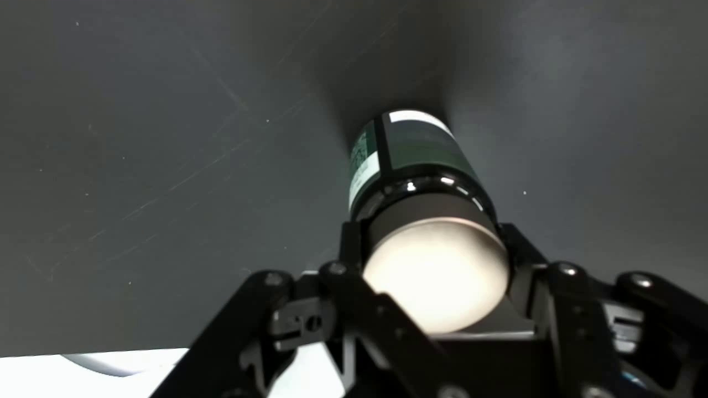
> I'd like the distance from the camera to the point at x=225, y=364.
Around 3.3 inches
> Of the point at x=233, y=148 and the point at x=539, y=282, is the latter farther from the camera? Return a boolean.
False
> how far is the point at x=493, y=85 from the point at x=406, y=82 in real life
Around 1.9 inches
